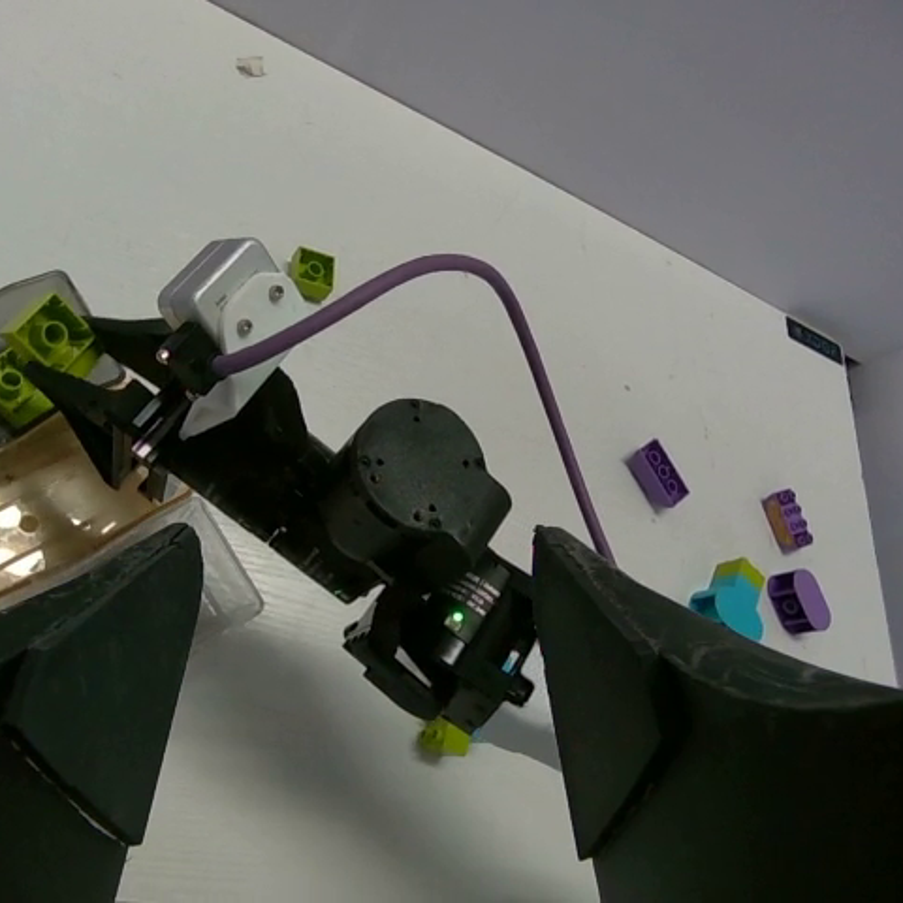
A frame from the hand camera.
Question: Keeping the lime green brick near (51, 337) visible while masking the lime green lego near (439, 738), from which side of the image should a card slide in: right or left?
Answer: Right.

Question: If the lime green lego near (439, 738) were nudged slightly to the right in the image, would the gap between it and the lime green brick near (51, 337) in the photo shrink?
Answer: No.

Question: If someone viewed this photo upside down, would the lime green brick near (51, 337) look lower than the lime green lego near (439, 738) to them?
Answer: Yes.

